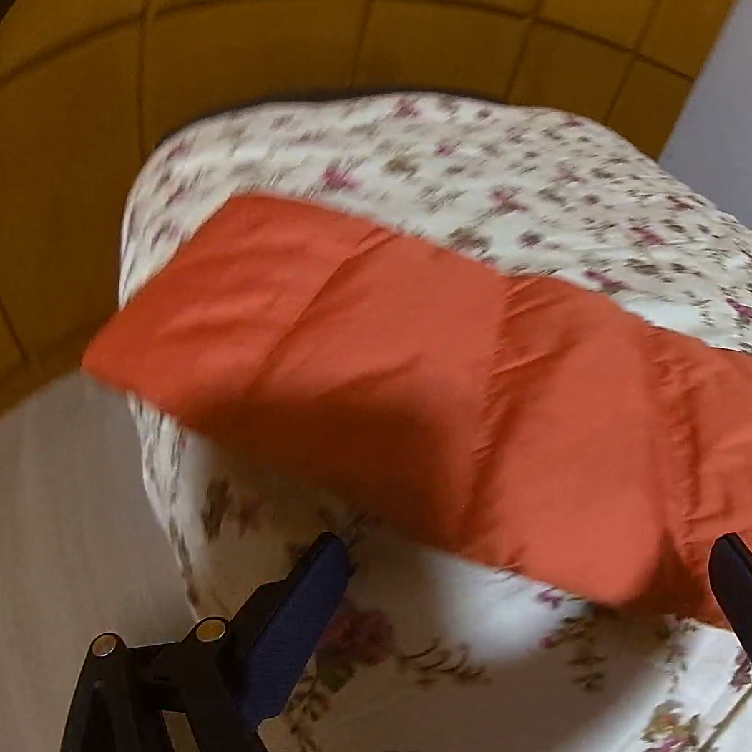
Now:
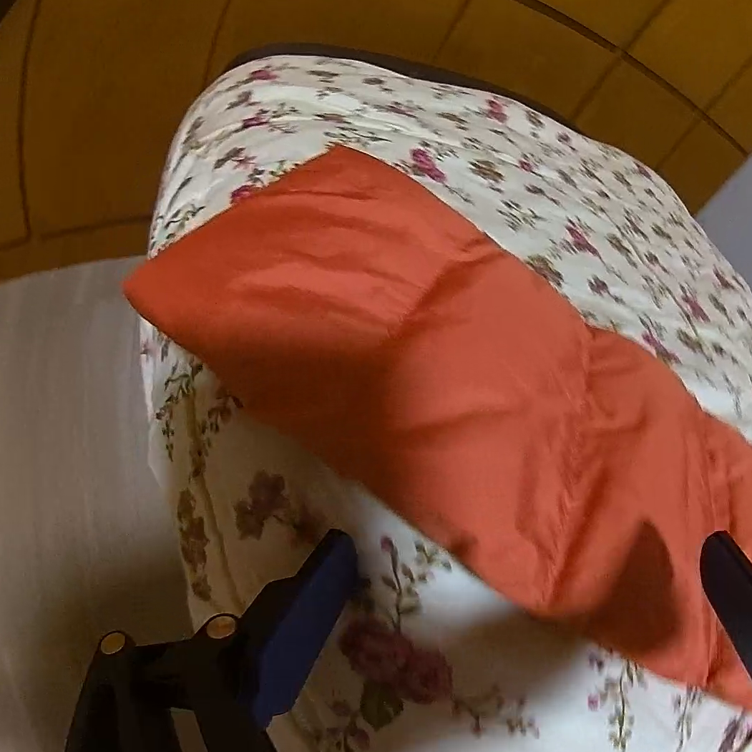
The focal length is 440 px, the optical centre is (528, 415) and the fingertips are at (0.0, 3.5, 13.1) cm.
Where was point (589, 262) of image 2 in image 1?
[518, 221]
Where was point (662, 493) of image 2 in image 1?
[592, 414]
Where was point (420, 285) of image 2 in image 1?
[314, 287]
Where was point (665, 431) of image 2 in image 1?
[595, 355]
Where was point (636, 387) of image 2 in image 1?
[554, 320]
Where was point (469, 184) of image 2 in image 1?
[384, 184]
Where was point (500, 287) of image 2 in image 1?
[395, 267]
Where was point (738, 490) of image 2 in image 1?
[698, 397]
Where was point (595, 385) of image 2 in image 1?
[511, 329]
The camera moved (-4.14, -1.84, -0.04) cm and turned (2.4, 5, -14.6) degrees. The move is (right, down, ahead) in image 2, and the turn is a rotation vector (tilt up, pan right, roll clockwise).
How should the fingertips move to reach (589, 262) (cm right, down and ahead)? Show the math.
In image 1: (518, 221)
Lens distortion: small
Without the rotation = (518, 221) rotated by (-2.4, -5, 14.6) degrees = (527, 241)
Disparity in x = 527 - 589 = -62 px
Pixels from centre = 527 - 528 = -1 px
Depth = (focal length * move right - pixels from centre * move ahead) / disparity = (440 * (-4.14) - (-1) * (-0.04)) / (-62) = (-1821.6 - 0.04) / (-62) = -1821.64 / (-62) = 29.4 cm
Right of the camera: about 4.2 cm
Down from the camera: about -10.7 cm
Offset = (right, down, depth) - fingertips = (4.2, -10.7, 29.4) - (0.0, 3.5, 13.1) = (4.2, -14.2, 16.3) cm
Between the fingers? no
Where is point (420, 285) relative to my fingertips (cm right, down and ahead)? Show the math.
In image 1: (314, 287)
Lens distortion: too large to triangulate
Depth by eye: about 13.9 cm
Right of the camera: about -3.6 cm
Down from the camera: about -4.3 cm
Offset = (right, down, depth) - fingertips = (-3.6, -4.3, 13.9) - (0.0, 3.5, 13.1) = (-3.6, -7.8, 0.8) cm
Between the fingers? no
